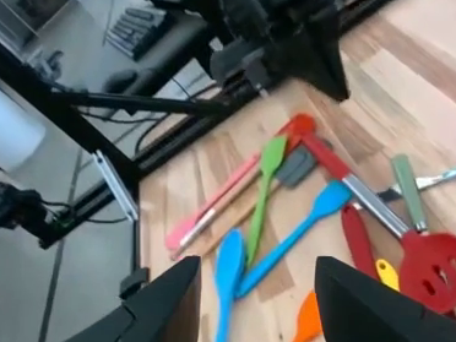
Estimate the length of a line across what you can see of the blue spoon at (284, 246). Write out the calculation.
Physical size ≈ 19.0 cm
Edge pixels: (235, 296), (345, 186)
Apparent size = √((345 − 235)² + (296 − 186)²) = 156 px
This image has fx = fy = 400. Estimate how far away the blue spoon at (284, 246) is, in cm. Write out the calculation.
Depth = focal length × physical size / apparent size = 400 × 19.0 / 156 = 48.7 cm
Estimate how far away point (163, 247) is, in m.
0.64
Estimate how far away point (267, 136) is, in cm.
64.6
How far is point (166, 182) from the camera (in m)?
0.76
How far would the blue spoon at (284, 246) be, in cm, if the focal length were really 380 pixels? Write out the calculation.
Depth = focal length × physical size / apparent size = 380 × 19.0 / 156 = 46.3 cm
